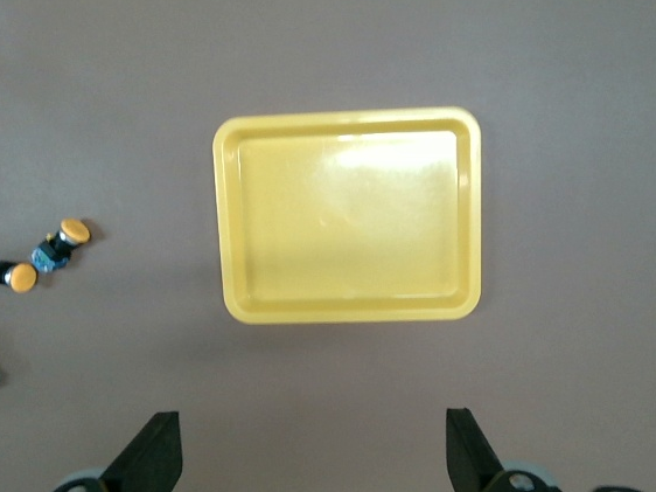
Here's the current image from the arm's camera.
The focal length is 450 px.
> So is the yellow tray located at <346, 310> further from the camera than 0.29 m, would you say? (yes/no)
yes
> Measure the spot at pixel <217, 160> to the yellow tray located at <346, 310>, straight line. Give it in m.
about 0.251 m
> Is it more than 1 m from the camera to the spot at pixel <634, 209>? (yes/no)
no
> Find the distance between the spot at pixel <273, 333> and the camera. Give it in m.
about 0.624 m
> Range to the spot at pixel <325, 461>, in m?
about 0.640 m
